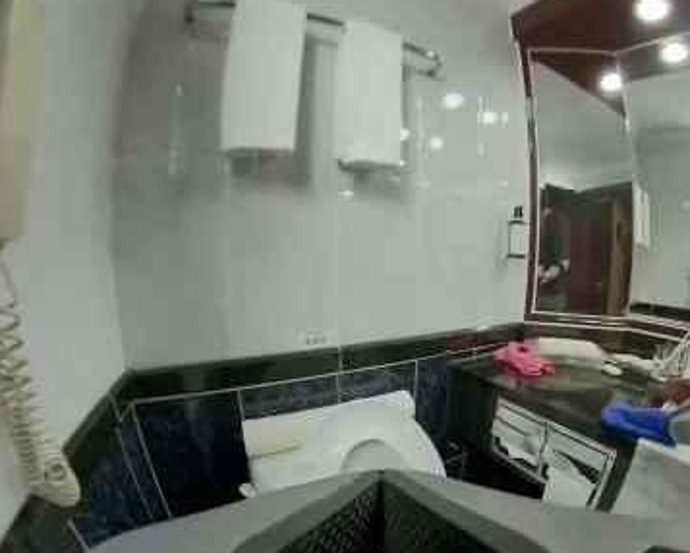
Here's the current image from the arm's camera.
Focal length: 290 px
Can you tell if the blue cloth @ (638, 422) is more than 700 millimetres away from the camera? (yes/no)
no
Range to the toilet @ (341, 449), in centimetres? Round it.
approximately 43 centimetres
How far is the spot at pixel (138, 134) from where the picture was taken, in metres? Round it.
approximately 0.50 metres
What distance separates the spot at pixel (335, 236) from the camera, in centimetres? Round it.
approximately 66 centimetres
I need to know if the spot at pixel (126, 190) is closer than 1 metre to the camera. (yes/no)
yes
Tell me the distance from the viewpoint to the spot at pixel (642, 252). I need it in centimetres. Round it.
approximately 74 centimetres
